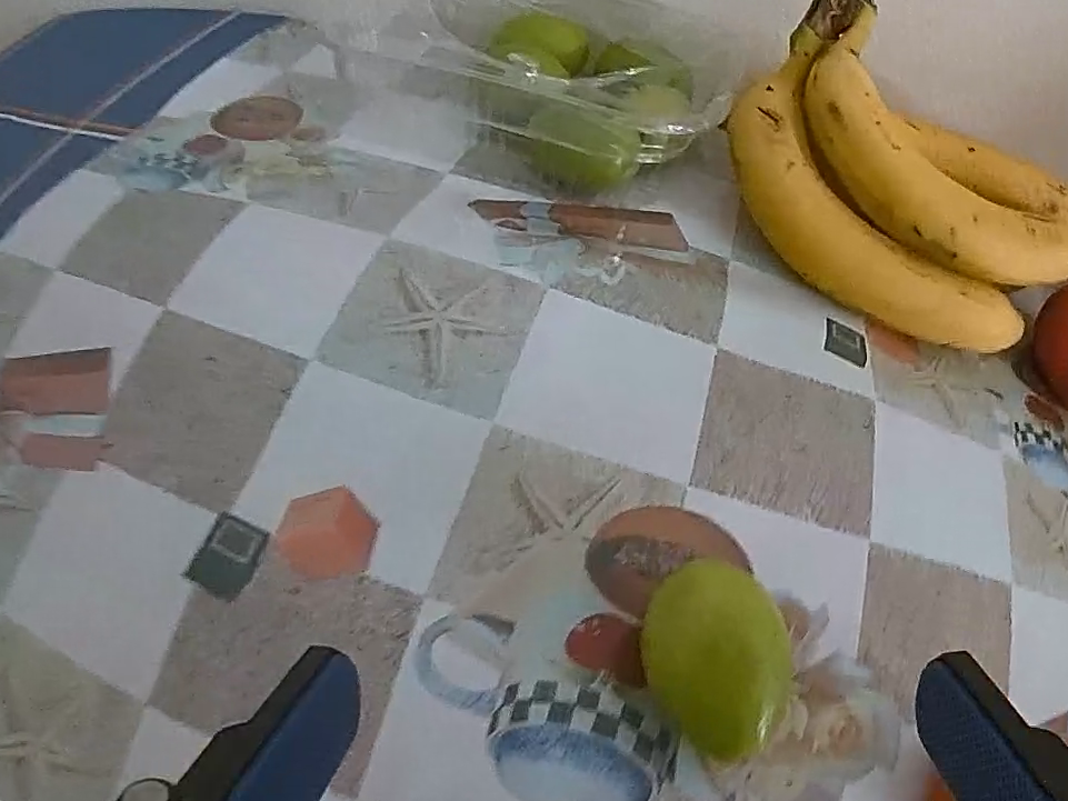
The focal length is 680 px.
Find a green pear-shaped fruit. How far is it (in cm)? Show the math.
Pixel: (718, 661)
Edge pixels: (659, 701), (782, 615)
Span in pixels = sqrt((782 - 659)^2 + (701 - 615)^2) = 150 px
Physical span: about 3.8 cm
Distance from the camera = focal length * physical span / span in pixels = 680 * 3.8 / 150 = 17.2 cm
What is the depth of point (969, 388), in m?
0.285
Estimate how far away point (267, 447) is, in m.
0.191
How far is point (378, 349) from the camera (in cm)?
21.8
